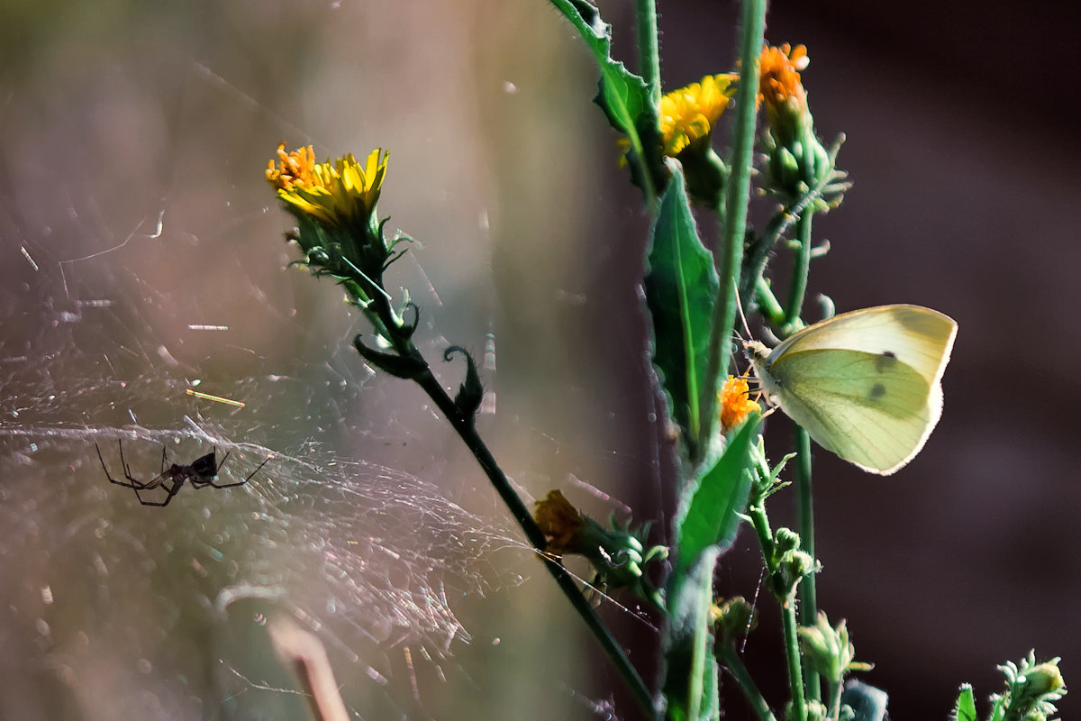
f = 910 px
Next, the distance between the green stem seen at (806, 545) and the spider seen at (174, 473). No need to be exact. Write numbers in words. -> Ten centimetres.
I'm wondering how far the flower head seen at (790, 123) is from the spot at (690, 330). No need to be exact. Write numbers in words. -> Four centimetres.
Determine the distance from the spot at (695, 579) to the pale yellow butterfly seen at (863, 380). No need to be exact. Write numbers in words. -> Six centimetres.
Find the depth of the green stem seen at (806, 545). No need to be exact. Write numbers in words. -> Twelve centimetres.
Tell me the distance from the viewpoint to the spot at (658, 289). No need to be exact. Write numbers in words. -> Ten centimetres.
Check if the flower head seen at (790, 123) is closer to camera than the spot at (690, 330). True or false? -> False.
